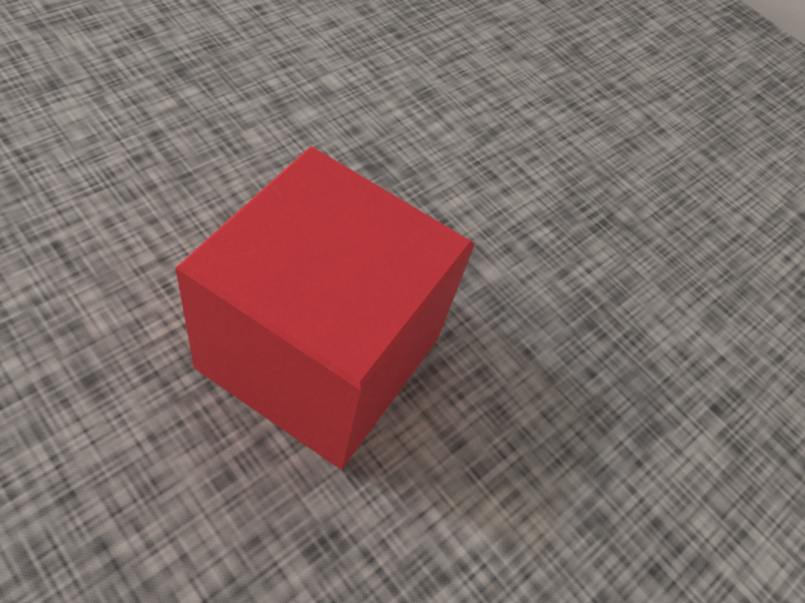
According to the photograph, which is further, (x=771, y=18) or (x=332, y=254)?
(x=771, y=18)

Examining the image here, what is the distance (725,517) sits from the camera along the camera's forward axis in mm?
232

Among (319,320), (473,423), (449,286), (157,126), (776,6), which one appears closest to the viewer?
(319,320)

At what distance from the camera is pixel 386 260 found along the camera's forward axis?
0.194 m

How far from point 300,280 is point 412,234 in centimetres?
3.6

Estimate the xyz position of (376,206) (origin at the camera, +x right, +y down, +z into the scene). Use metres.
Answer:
(-0.008, -0.027, 0.204)

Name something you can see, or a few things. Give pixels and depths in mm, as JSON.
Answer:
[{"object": "cube", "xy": [320, 301], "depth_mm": 184}]

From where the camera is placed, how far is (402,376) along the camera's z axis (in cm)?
22.2

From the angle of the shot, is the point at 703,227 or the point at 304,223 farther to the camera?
the point at 703,227

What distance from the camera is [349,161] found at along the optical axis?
0.292 m

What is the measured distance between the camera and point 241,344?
19.5 cm

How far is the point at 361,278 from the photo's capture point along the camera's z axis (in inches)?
7.47

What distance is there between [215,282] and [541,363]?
0.123m

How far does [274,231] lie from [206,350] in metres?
0.045

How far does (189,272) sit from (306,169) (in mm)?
48

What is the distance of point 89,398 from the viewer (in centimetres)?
22.0

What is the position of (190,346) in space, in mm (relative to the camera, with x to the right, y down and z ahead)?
(-65, 14, 218)

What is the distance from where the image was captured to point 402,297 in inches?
7.41
